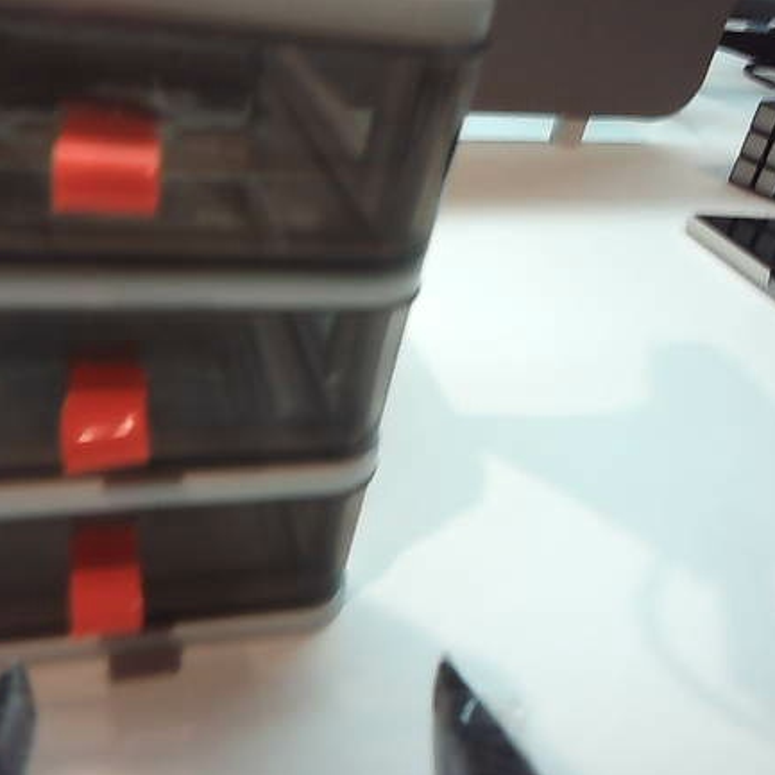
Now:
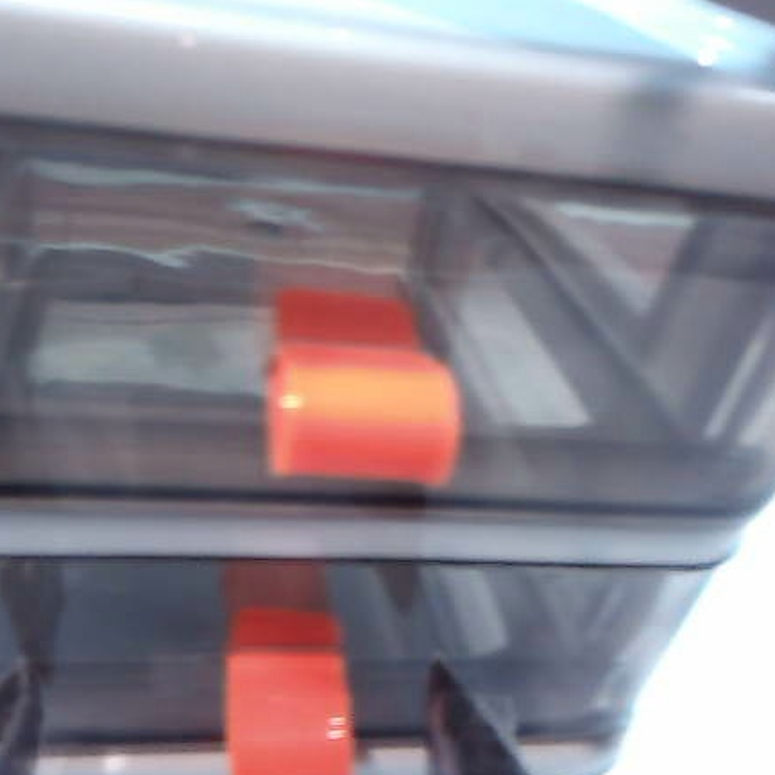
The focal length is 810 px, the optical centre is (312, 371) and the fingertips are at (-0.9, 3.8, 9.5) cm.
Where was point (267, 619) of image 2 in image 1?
[92, 371]
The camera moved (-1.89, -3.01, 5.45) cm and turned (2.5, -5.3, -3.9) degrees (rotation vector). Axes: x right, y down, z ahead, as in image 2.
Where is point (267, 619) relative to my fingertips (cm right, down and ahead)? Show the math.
Match in image 1: (92, 371)
Lens distortion: small
With the camera's turn undone = (92, 371) rotated by (-2.5, 5.3, 3.9) degrees = (170, 394)
Disparity in y = 394 - 619 = -225 px
Pixels from centre = 394 - 371 = 23 px
Depth = (focal length · move down - pixels from centre · move ahead) / disparity = (810 · (-3.01) - 23 · 5.45) / (-225) = (-2438.1 - 125.35) / (-225) = -2563.45 / (-225) = 11.4 cm
Right of the camera = (x - centre x) · depth / focal length = (267 - 312) · 11.4 / 810 = -0.6 cm
Down from the camera = (y - centre y) · depth / focal length = (619 - 371) · 11.4 / 810 = 3.5 cm
From the fingertips = (right, down, depth) - fingertips = (-0.6, 3.5, 11.4) - (-0.9, 3.8, 9.5) = (0.3, -0.3, 1.9) cm
Between the fingers? no
